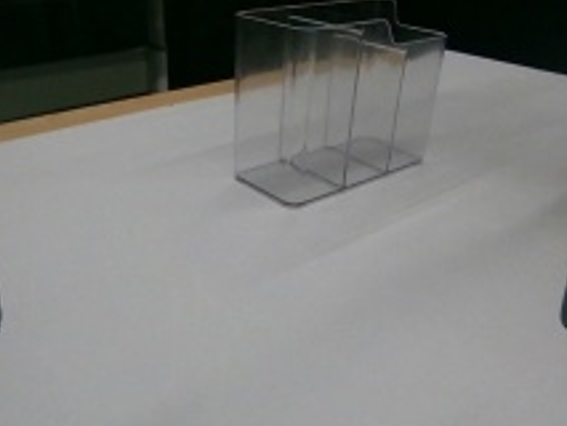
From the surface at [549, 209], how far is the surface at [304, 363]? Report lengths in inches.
~8.3 in.
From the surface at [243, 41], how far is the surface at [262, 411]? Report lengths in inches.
~8.5 in.
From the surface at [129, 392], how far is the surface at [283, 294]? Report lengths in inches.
~3.5 in.
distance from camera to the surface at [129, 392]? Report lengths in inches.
~8.1 in.
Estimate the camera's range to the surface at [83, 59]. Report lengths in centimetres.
~158.6 cm.
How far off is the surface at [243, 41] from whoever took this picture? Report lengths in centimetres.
~33.6 cm.
